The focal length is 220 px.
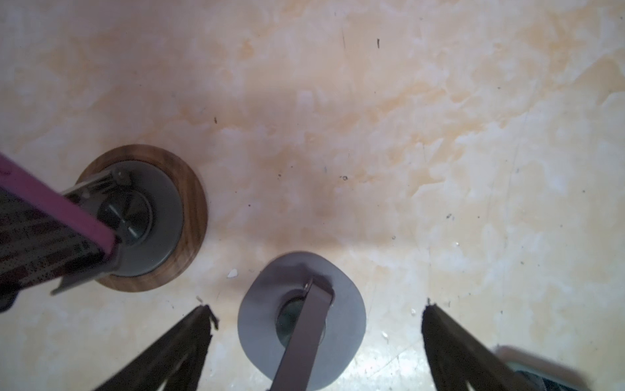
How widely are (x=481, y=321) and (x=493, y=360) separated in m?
0.116

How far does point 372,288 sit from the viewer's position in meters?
0.156

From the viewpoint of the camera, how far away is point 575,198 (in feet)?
0.507

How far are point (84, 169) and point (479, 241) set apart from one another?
0.936ft

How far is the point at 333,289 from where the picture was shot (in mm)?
156

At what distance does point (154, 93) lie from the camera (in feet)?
0.538

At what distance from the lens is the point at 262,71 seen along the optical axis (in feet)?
0.534

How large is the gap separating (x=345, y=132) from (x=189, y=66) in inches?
4.85

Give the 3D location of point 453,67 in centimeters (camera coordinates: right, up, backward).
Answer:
(10.3, 8.7, -16.0)

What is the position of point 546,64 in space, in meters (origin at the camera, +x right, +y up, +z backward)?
(0.171, 0.089, -0.158)

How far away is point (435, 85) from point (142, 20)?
22.0 cm

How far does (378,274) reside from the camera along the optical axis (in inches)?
6.15

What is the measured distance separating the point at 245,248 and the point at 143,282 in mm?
69

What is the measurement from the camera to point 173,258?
15.1 cm

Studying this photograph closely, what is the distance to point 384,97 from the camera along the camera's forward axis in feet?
0.525

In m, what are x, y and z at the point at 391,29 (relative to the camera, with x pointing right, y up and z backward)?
(0.058, 0.114, -0.162)

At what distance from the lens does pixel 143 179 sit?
0.151 meters

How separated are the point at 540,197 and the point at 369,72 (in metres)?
0.147
